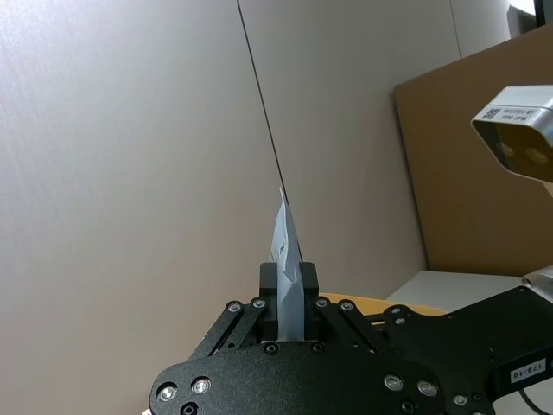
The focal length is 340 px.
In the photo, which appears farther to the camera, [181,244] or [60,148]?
[181,244]

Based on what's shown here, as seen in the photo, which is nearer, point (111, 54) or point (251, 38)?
point (111, 54)

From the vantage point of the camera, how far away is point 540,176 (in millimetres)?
162

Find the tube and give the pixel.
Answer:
(283,260)

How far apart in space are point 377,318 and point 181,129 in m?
0.413

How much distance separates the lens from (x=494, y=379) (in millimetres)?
175

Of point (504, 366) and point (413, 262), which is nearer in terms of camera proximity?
point (504, 366)

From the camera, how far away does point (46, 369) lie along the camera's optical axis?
0.395m

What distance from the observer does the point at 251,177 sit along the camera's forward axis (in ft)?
1.980

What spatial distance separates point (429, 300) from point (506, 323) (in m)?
0.635

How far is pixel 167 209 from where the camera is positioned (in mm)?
502

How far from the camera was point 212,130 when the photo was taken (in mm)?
559

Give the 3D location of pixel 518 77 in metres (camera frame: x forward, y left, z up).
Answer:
(0.689, -0.496, 0.269)

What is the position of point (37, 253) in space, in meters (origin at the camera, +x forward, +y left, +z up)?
(0.397, 0.281, -0.053)

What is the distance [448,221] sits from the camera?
0.878 metres

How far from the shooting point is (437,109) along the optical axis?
824mm

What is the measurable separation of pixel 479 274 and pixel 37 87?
0.952 meters

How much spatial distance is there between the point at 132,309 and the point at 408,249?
28.12 inches
